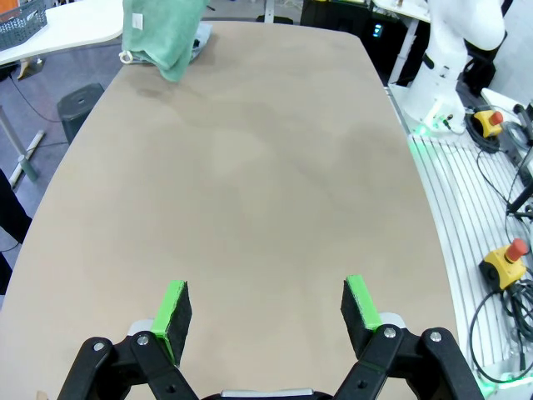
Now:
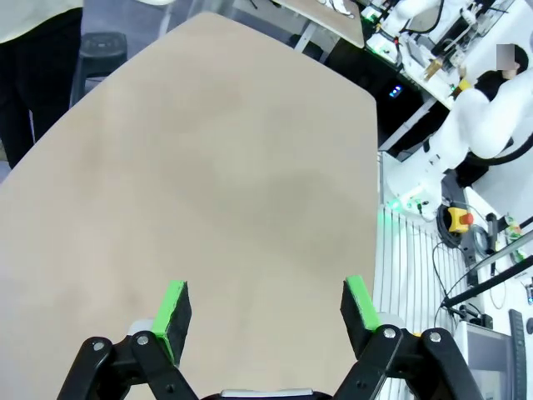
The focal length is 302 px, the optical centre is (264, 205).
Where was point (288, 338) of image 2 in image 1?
hidden
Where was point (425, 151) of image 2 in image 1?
[431, 67]
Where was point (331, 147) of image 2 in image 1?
[334, 94]
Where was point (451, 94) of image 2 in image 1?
[428, 10]
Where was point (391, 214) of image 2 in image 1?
[422, 140]
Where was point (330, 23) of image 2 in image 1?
out of view
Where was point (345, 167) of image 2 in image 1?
[356, 108]
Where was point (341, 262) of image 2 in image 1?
[390, 201]
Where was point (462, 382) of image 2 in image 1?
on the gripper
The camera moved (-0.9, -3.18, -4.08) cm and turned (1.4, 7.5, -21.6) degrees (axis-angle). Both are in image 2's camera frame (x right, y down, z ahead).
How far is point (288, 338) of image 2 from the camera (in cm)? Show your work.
In image 1: hidden, so can't triangulate
Depth ≈ 37.1 cm
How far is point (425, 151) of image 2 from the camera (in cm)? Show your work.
In image 1: (431, 67)
Lens distortion: too large to triangulate
Depth ≈ 74.0 cm
